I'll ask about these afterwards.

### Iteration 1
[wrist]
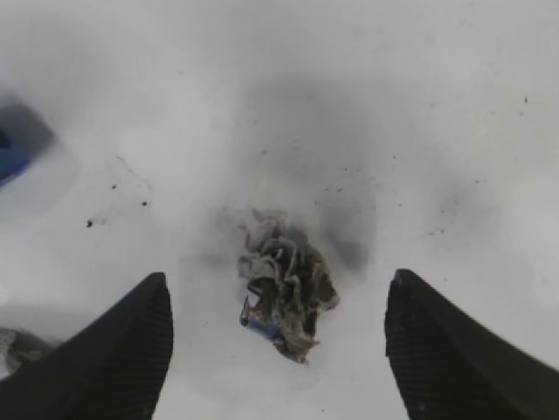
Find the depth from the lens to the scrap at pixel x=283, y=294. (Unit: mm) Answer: 120
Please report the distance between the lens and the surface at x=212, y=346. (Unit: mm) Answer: 144

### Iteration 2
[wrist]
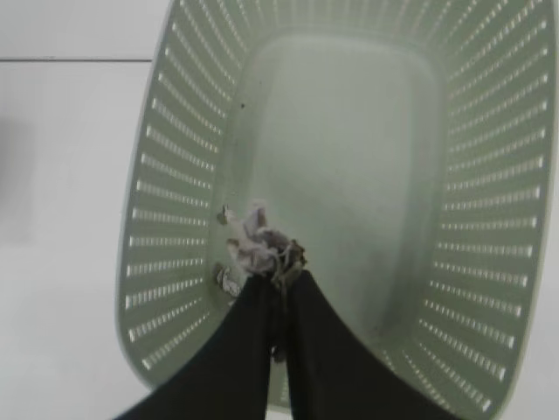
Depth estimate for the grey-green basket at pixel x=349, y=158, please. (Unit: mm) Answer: 256
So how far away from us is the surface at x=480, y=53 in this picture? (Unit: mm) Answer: 221
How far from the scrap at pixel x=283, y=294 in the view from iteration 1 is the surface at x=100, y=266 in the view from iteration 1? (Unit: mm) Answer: 58

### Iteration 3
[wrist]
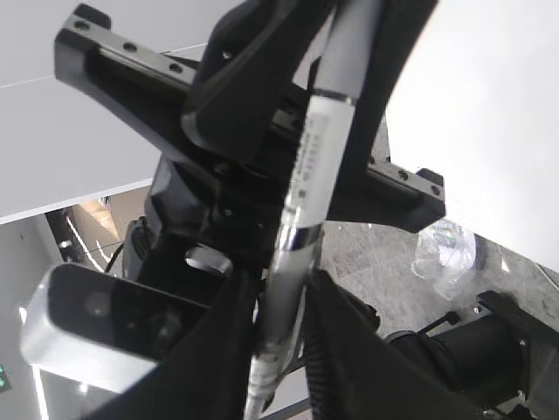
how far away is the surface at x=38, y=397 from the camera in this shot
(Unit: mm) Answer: 2810
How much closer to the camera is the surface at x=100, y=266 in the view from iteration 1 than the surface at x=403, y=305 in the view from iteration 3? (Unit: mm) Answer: 978
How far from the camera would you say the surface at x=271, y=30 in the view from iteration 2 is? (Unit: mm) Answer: 266

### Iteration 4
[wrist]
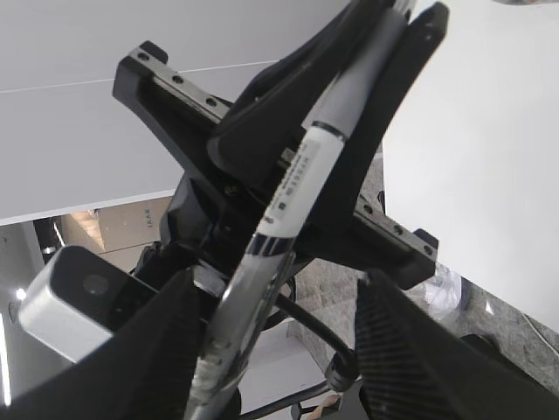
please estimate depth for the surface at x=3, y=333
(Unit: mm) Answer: 2828
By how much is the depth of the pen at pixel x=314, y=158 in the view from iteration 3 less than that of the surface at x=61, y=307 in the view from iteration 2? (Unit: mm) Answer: 161
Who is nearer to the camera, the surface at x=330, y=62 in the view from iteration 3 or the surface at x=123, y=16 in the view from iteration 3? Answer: surface at x=330, y=62 in the view from iteration 3
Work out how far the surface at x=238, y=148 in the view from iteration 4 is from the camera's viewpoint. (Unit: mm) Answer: 141
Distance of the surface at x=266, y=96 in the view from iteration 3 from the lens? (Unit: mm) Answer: 126
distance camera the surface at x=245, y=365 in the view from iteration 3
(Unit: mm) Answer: 93
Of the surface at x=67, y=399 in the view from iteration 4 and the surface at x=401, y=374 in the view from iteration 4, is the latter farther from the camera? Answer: yes
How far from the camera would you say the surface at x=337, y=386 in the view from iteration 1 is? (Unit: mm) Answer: 152
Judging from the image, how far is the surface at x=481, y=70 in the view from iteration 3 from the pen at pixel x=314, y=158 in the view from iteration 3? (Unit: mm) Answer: 350
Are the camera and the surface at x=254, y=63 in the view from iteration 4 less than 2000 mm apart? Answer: yes
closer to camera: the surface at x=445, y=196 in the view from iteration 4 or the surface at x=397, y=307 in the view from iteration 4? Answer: surface at x=397, y=307 in the view from iteration 4
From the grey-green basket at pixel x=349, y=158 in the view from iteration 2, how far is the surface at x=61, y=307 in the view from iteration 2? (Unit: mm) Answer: 193
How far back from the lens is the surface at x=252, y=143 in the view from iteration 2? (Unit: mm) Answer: 261
